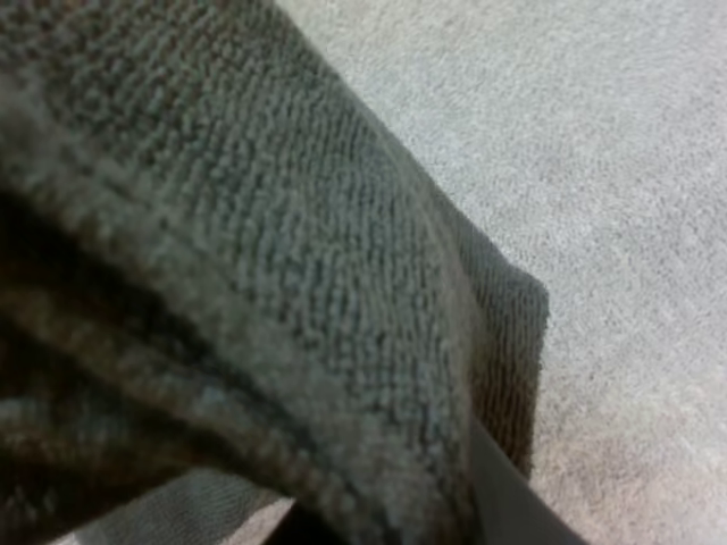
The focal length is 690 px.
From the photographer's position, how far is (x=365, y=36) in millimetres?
259

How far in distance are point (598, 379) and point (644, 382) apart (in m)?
0.019

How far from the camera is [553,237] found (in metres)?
0.270

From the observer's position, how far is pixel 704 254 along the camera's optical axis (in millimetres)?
272

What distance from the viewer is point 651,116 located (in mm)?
265

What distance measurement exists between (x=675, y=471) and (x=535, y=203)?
4.85 inches

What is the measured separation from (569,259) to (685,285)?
0.047 meters

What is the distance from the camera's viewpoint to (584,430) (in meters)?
0.279

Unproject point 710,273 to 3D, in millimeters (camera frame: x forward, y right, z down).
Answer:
(273, 130, -5)

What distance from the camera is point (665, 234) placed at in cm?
27.1

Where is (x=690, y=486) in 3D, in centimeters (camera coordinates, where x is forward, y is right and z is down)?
(28.3, 12.6, 8.2)

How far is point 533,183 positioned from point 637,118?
46mm

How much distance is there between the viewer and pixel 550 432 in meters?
0.278

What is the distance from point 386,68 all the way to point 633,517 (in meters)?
0.204

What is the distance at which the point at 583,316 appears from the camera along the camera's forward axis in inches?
10.76

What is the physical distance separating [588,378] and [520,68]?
0.405 feet

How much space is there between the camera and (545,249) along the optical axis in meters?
0.270

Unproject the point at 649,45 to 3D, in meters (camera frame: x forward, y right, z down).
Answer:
(0.262, 0.102, -0.090)
